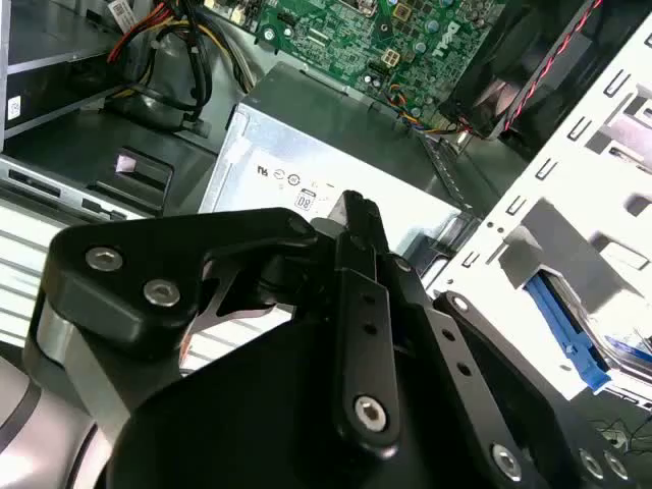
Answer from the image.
deeper of the surface at (x=324, y=47) and the surface at (x=362, y=358) ... The surface at (x=324, y=47)
range to the surface at (x=437, y=46) ... 0.304 m
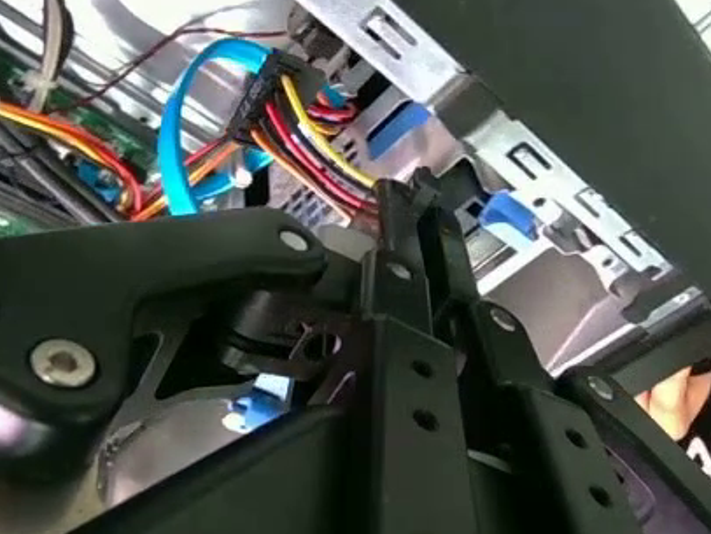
deeper of the surface at (x=631, y=130) and the surface at (x=165, y=42) ... The surface at (x=165, y=42)
range to the surface at (x=2, y=436) ... 0.066 m
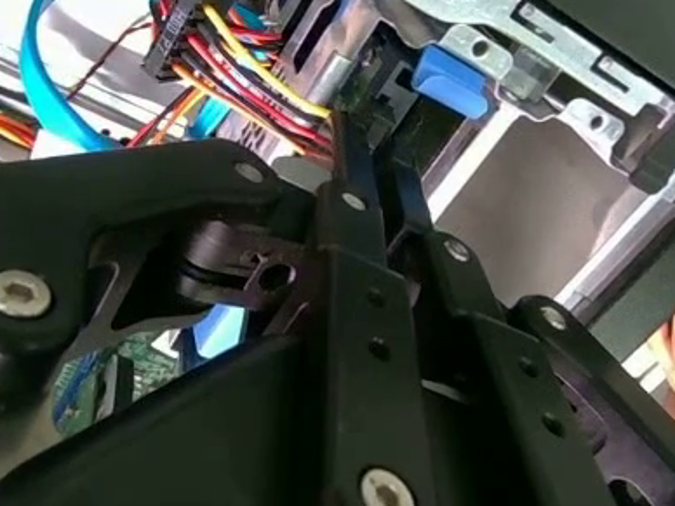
deeper of the surface at (x=110, y=113) and the surface at (x=331, y=258) ... The surface at (x=110, y=113)
range to the surface at (x=639, y=360) ... 0.467 m
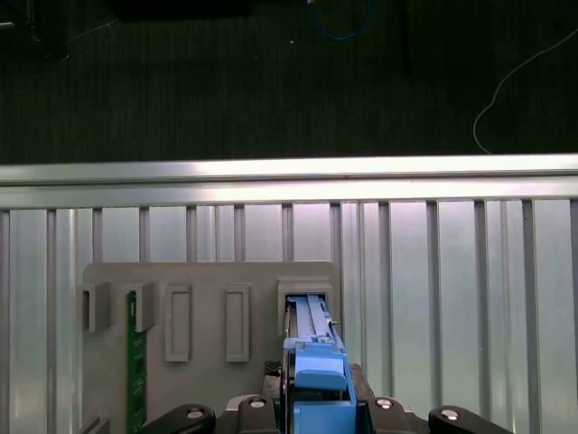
deeper of the surface at (x=352, y=60) and the surface at (x=209, y=301) ... The surface at (x=352, y=60)
range to the surface at (x=272, y=16) ... 1.119 m
